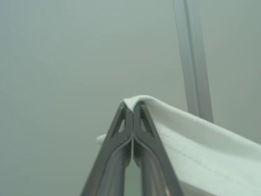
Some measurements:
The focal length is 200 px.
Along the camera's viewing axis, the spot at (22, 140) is 44.3 centimeters out.
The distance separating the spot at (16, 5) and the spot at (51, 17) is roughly 8.1 centimeters.
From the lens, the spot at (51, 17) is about 45.9 centimeters away.
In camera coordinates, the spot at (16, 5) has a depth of 44.6 centimeters.
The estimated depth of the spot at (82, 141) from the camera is 46.5 centimeters.
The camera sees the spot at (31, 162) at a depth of 44.5 centimeters.
